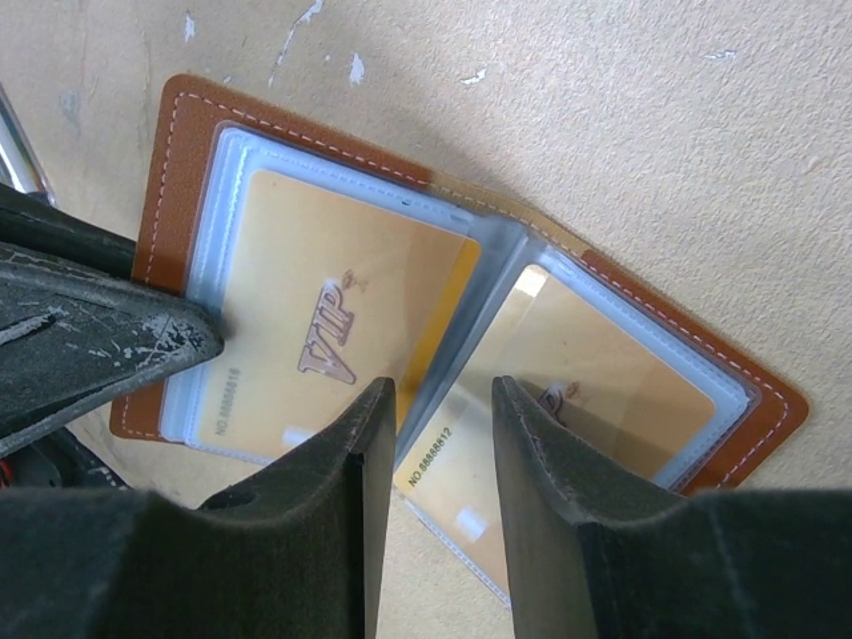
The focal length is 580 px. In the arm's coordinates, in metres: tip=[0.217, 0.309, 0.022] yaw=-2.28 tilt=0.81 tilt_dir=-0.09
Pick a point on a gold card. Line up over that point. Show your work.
Gold card: pixel (350, 273)
Spot straight below the gripper: (459, 379)
Gap right in the image ~ -0.017 m
Gap up in the image ~ 0.030 m
Image right, in the arm's axes = (cos(yaw), sin(yaw)) = (cos(-2.28), sin(-2.28)) = (-0.651, -0.759)
Image up, in the arm's axes = (-sin(yaw), cos(yaw)) = (0.759, -0.651)
Move = gap right * image right + gap up * image up = -0.017 * (-0.651, -0.759) + 0.030 * (0.759, -0.651) = (0.034, -0.007) m
Target = tip + move = (0.217, 0.309) + (0.034, -0.007) = (0.251, 0.302) m
Length of the move = sqrt(0.034**2 + (-0.007)**2) = 0.035 m
Lined up already (within 0.02 m)? 0.035 >= 0.02, so no
